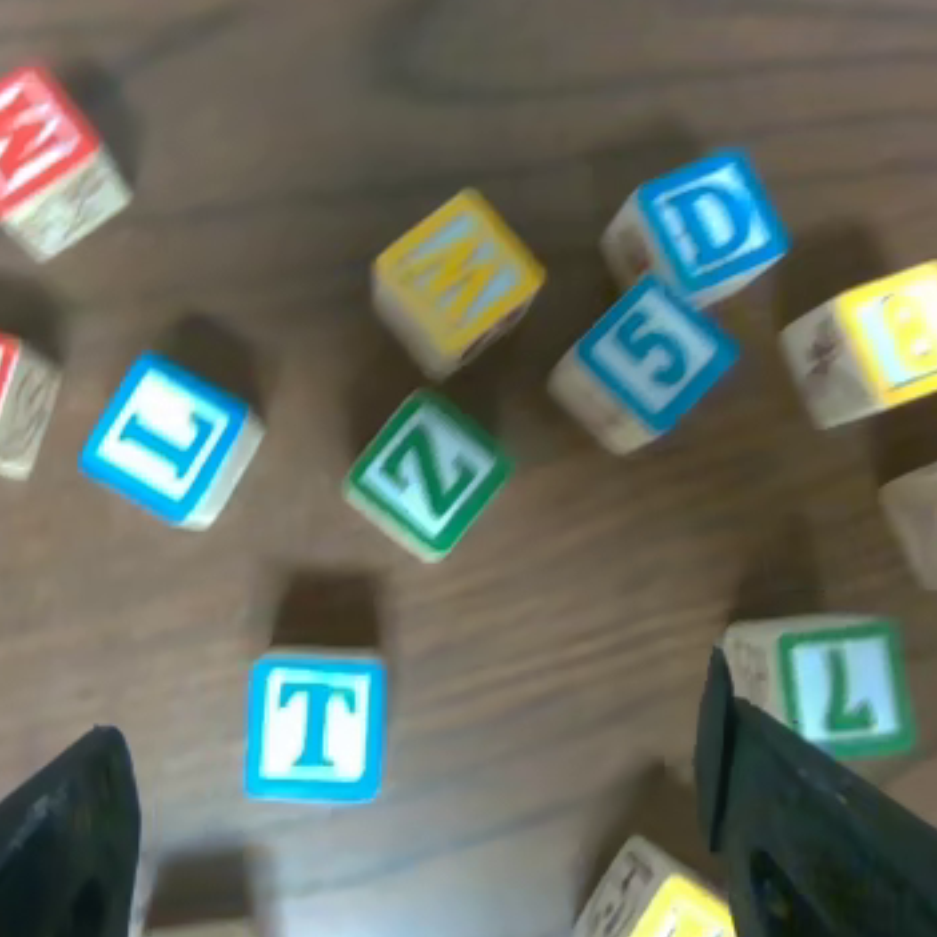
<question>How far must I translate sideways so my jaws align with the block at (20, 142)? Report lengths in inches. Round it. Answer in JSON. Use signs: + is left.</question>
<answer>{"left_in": 4}</answer>
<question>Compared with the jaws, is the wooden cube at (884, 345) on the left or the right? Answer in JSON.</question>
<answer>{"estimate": "right"}</answer>
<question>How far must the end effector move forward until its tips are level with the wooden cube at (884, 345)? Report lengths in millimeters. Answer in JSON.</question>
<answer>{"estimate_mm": 135}</answer>
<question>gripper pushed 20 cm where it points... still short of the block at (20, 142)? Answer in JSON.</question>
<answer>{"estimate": false}</answer>
